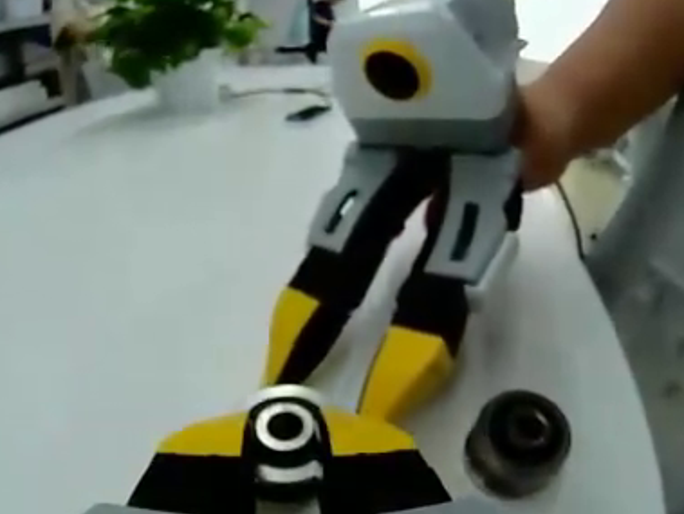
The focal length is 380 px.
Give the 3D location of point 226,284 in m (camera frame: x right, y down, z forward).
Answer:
(-0.068, 0.016, 0.219)

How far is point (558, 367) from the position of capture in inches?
6.74

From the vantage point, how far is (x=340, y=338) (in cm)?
18.7

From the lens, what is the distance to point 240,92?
2.801 feet

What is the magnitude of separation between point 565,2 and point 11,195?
199.37 inches

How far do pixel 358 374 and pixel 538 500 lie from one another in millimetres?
100

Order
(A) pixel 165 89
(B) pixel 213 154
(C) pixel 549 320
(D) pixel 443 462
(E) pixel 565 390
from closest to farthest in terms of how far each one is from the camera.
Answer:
(D) pixel 443 462, (E) pixel 565 390, (C) pixel 549 320, (B) pixel 213 154, (A) pixel 165 89

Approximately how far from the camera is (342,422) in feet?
0.33

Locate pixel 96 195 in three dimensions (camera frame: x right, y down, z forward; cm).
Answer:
(-24.7, -6.2, 32.8)

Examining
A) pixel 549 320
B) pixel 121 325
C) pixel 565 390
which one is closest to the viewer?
pixel 565 390

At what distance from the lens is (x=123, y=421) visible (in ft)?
0.43

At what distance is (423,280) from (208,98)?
70.0cm

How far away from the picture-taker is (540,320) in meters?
0.20

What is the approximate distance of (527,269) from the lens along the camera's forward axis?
247 mm

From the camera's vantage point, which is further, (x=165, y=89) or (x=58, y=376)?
(x=165, y=89)

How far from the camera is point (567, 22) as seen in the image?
3.27 metres

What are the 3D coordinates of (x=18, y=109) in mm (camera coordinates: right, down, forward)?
(-1970, -924, 1616)

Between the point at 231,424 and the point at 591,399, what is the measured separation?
167mm

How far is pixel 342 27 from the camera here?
135 mm

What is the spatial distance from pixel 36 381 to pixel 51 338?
33 mm

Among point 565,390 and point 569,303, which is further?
point 569,303

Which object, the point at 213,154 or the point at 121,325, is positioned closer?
the point at 121,325

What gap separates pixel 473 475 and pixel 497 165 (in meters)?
0.12
